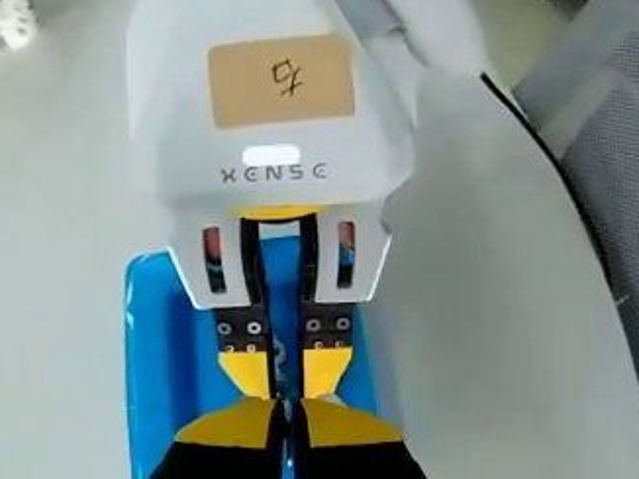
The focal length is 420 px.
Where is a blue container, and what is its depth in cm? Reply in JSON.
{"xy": [179, 383], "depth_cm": 22.9}
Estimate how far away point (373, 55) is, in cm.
7.4
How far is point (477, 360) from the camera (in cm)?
23.0
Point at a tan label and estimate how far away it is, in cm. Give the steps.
Location: (273, 79)
Edges: (210, 87), (350, 73)
Size in the image = √((350 - 210)² + (87 - 73)²) = 141 px
Actual size ≈ 2.4 cm
Depth = focal length · actual size / size in the image = 420 · 2.4 / 141 = 7.1 cm
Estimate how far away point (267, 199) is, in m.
0.07
